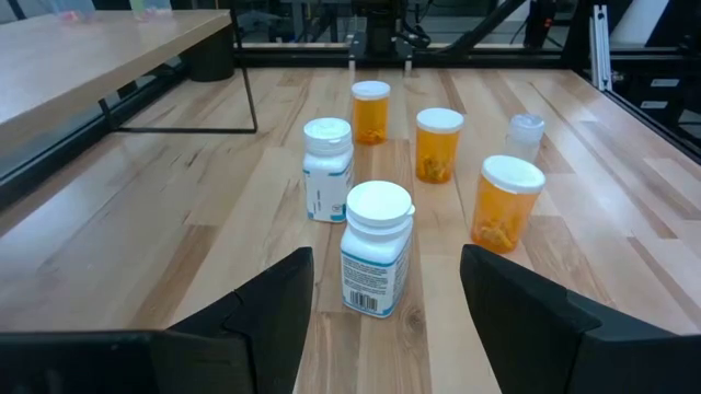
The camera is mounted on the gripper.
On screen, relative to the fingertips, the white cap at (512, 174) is higher.
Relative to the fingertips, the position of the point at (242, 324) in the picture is lower.
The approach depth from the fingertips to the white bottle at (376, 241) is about 3.6 inches.
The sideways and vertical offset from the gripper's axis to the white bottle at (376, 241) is 0.1 inches to the right and 1.5 inches down.
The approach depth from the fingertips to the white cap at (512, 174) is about 6.0 inches.
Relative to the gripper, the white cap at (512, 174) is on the right.
